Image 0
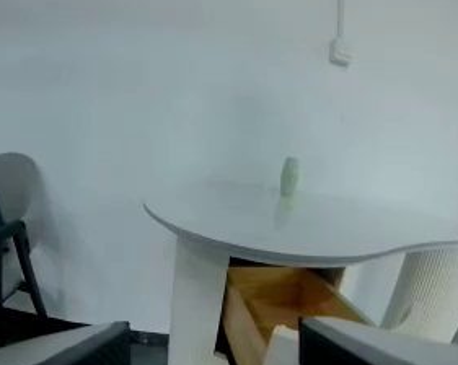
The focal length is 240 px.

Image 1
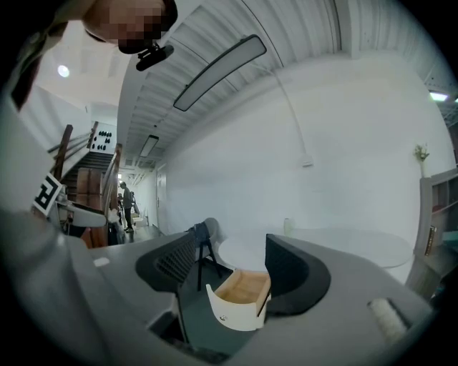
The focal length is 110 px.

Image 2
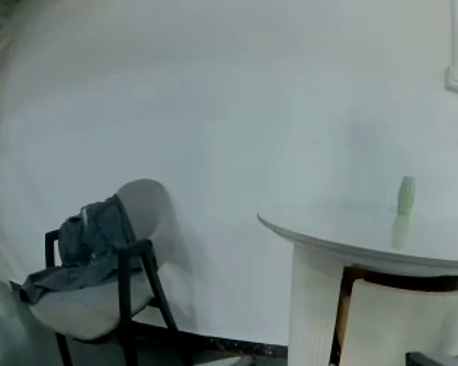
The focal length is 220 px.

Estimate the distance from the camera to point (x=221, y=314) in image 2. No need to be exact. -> approx. 890 millimeters
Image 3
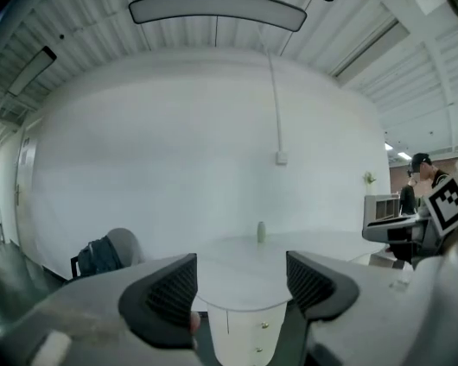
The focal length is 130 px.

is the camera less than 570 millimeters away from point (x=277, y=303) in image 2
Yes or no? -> no
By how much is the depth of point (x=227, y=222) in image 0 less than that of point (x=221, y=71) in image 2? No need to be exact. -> 515 millimeters
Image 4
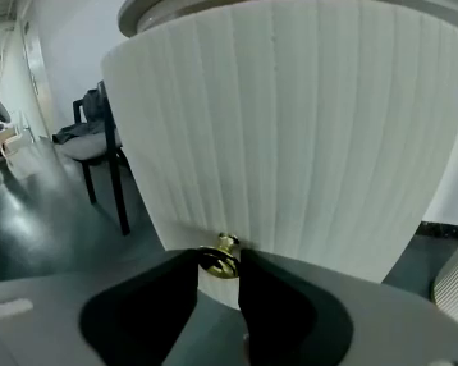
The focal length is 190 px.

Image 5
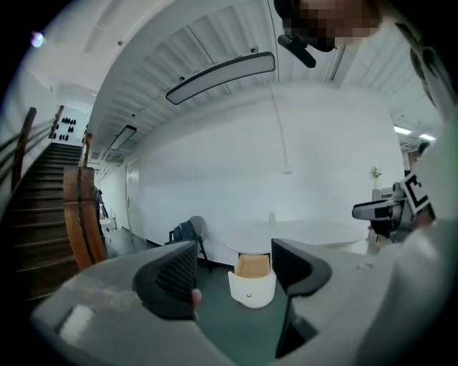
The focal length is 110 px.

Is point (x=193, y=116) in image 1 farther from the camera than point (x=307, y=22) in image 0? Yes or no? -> yes
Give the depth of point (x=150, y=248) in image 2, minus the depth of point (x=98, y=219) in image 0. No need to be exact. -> -131 millimeters
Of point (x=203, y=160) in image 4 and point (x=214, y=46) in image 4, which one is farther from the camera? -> point (x=203, y=160) in image 4
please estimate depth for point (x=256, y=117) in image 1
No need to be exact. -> approx. 1111 millimeters
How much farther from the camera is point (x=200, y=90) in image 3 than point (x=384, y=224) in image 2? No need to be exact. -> 608 millimeters
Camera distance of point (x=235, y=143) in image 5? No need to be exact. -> approx. 1296 millimeters
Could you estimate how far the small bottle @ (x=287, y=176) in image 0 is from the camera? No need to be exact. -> approx. 790 millimeters
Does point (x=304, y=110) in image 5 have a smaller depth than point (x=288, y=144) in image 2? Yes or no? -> no
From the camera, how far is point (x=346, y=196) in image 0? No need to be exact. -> approx. 976 millimeters
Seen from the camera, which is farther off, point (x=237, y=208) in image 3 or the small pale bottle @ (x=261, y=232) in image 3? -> point (x=237, y=208) in image 3
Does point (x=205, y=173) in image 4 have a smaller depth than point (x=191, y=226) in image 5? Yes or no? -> yes
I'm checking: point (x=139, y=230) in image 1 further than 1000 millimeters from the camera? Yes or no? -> yes
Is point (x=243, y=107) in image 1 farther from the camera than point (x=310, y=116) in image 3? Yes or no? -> yes
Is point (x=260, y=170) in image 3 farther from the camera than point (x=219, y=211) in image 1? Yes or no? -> no
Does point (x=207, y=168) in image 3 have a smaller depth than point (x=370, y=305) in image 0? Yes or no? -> yes
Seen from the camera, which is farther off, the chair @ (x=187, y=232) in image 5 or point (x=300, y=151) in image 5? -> the chair @ (x=187, y=232) in image 5
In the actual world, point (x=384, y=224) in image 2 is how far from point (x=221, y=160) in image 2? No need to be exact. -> approx. 649 millimeters
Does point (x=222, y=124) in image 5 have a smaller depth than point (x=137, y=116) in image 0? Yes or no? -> no
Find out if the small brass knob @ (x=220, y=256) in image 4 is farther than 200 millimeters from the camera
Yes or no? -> no
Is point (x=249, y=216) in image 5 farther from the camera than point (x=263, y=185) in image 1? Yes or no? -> yes
